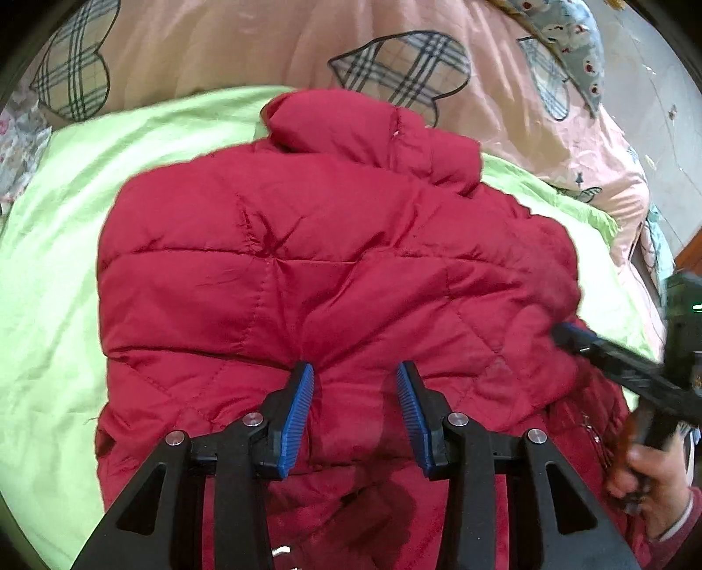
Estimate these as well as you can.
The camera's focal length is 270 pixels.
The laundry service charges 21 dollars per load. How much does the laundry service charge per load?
The laundry service charges 21 dollars per load.
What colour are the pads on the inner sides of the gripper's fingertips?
The pads on the gripper's fingertips are blue.
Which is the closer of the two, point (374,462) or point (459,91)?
Point (374,462).
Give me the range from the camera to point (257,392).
108mm.
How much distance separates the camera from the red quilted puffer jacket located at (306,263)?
120mm.
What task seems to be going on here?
Folding a puffy garment
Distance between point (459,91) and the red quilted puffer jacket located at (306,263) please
280mm.
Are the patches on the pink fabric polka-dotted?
No, they're plaid.
